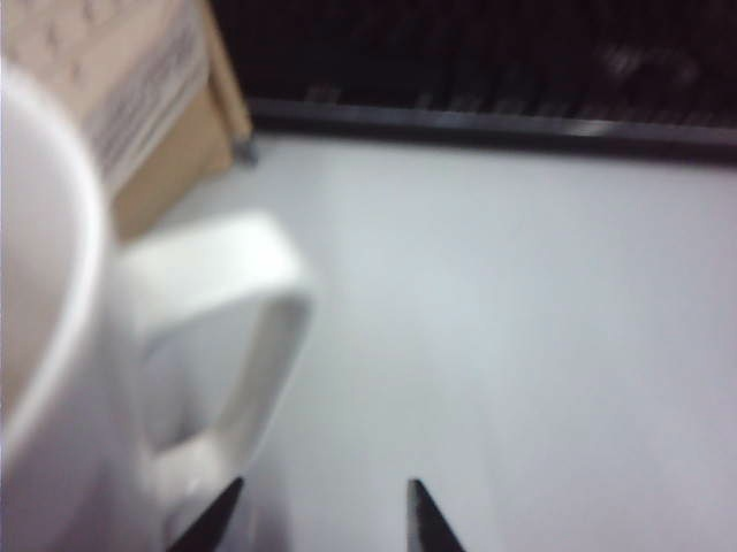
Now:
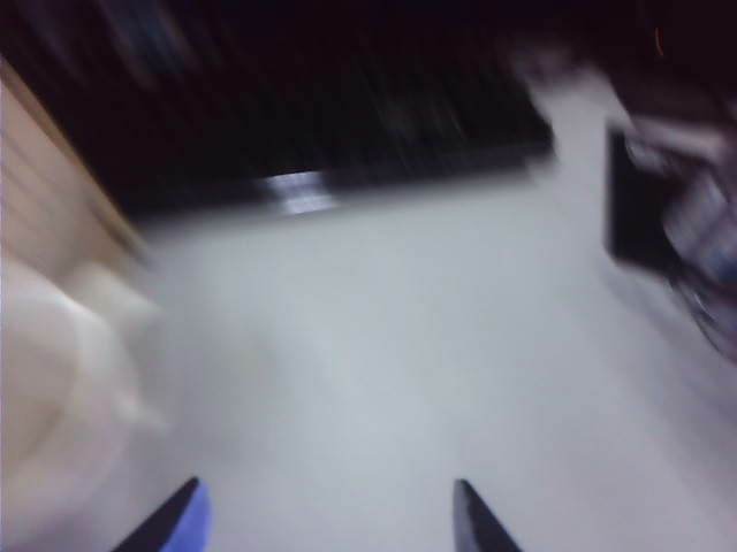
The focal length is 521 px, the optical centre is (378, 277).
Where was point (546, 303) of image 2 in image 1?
out of view
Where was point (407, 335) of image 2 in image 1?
[604, 344]
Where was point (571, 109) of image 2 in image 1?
out of view
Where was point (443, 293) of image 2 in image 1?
[658, 295]
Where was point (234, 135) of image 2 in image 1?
[392, 23]
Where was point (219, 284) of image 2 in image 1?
[337, 217]
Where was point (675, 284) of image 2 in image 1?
out of view
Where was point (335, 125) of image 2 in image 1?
[528, 38]
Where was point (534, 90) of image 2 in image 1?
out of view
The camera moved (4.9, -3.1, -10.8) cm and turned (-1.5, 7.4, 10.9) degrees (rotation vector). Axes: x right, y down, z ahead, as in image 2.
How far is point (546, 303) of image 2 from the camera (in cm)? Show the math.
Same point in image 1: out of view, so can't triangulate
Depth by eye ≈ 37.4 cm
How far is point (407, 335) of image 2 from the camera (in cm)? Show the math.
Same point in image 1: (604, 344)
Lens distortion: small
Corrected for the turn = (604, 344) rotated by (1.5, -7.4, -10.9) degrees = (535, 292)
Disparity in x = 535 − 407 = 128 px
Pixels from centre = 535 − 378 = 157 px
Depth = (focal length × move right − pixels from centre × move ahead) / disparity = (521 × 4.9 − 157 × (-10.8)) / 128 = (2552.9 − (-1695.6)) / 128 = 4248.5 / 128 = 33.2 cm
